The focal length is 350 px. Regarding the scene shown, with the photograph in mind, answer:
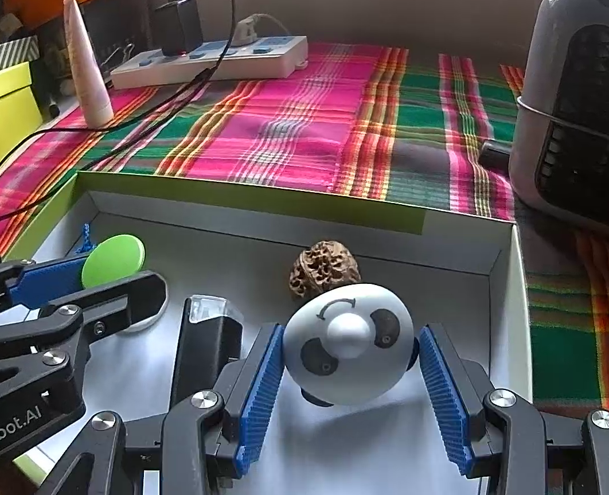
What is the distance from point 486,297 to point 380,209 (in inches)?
2.40

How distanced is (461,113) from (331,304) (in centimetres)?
22.1

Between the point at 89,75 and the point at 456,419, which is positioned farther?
the point at 89,75

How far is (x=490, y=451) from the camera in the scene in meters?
0.060

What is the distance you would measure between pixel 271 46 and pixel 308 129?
15.4 cm

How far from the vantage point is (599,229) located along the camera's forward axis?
0.143 m

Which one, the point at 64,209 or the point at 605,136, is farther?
the point at 64,209

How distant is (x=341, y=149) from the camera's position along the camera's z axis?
0.723 feet

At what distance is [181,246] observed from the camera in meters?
0.178

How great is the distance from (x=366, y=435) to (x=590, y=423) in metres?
0.075

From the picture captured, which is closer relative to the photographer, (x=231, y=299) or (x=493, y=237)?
(x=493, y=237)

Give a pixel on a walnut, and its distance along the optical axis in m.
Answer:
(323, 268), 0.128 m

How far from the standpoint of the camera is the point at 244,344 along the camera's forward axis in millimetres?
139

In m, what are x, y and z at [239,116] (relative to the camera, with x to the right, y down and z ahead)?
(-0.054, -0.105, 0.270)

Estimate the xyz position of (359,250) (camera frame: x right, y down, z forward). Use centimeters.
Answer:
(2.5, 0.2, 15.8)

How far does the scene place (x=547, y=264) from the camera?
0.146 meters

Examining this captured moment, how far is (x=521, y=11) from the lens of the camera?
0.319m

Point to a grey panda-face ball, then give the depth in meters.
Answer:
[349, 354], 0.106 meters

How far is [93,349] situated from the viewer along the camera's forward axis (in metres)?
0.143

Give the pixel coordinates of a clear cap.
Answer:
(209, 309)
